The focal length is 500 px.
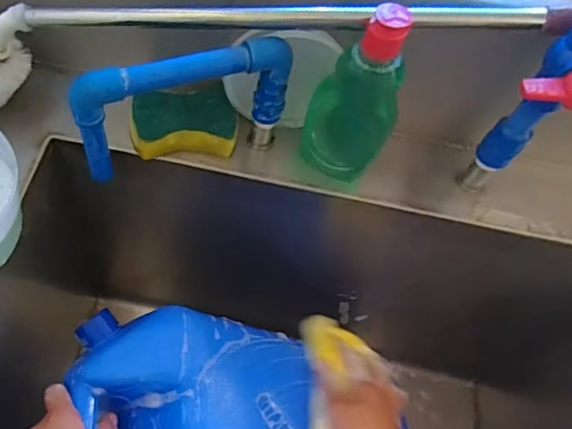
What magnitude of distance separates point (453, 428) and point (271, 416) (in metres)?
0.415

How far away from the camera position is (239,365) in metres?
0.453

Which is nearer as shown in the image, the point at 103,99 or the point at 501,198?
the point at 103,99

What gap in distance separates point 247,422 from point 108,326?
154 millimetres

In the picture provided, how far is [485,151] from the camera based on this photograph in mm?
481

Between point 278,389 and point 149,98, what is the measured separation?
307 millimetres

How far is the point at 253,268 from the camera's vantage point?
0.975 m

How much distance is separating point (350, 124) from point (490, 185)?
6.68 inches

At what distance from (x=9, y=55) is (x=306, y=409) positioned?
0.432m

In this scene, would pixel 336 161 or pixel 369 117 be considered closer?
pixel 369 117

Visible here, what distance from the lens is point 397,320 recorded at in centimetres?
83.2

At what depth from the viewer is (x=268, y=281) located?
3.188ft

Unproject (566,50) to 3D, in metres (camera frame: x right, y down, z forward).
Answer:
(0.187, -0.110, 0.398)

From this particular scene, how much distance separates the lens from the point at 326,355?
522mm

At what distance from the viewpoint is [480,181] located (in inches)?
19.86

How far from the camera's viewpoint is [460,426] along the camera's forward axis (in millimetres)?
762

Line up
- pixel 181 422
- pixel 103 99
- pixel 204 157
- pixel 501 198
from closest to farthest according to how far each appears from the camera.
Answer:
1. pixel 103 99
2. pixel 181 422
3. pixel 204 157
4. pixel 501 198

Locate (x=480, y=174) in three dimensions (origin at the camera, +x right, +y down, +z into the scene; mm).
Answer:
(170, -33, 500)

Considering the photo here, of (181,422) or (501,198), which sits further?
(501,198)

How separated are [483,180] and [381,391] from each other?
222 mm

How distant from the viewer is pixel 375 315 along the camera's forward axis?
33.64 inches

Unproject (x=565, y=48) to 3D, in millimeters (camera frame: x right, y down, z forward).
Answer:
(186, -112, 399)

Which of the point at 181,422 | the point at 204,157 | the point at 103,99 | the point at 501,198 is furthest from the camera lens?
the point at 501,198
